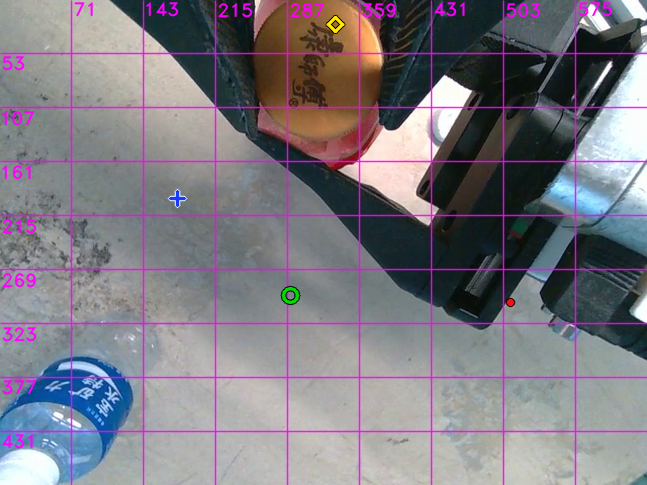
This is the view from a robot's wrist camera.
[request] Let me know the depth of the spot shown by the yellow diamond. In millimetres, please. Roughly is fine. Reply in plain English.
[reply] Its depth is about 85 mm.
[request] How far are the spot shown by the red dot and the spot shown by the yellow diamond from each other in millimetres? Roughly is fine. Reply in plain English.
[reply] Best guess: 340 mm.
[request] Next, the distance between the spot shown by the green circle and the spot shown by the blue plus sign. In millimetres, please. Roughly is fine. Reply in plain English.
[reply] Roughly 123 mm in a straight line.
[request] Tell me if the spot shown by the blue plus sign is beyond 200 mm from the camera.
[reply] yes
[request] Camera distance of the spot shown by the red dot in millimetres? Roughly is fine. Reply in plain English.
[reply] Depth: 363 mm.
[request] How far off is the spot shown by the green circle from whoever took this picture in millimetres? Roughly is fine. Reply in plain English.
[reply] Estimated at 344 mm.
